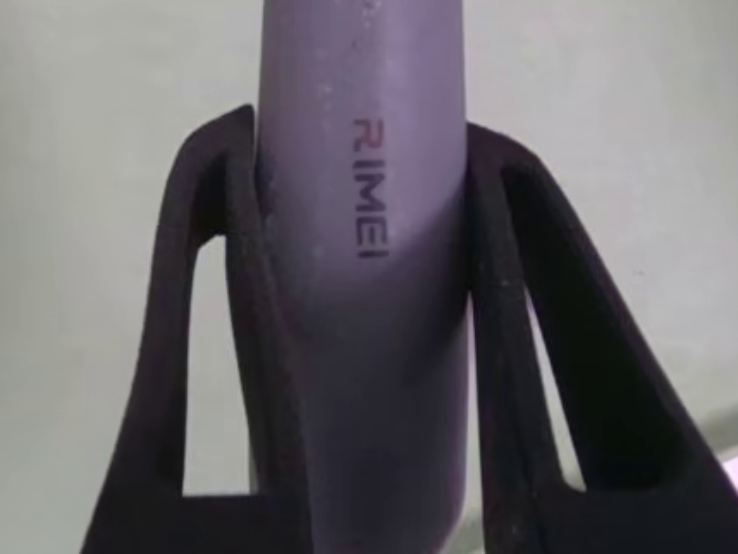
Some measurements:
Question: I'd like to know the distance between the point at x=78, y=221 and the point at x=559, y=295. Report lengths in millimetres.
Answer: 184

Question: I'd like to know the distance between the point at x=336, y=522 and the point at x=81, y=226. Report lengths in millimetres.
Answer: 164

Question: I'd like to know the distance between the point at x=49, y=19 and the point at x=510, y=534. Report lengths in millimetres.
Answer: 213

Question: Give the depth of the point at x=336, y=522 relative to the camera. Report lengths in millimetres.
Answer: 118

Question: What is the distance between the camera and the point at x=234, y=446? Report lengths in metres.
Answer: 0.267

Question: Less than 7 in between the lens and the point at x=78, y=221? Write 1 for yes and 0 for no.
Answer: 0

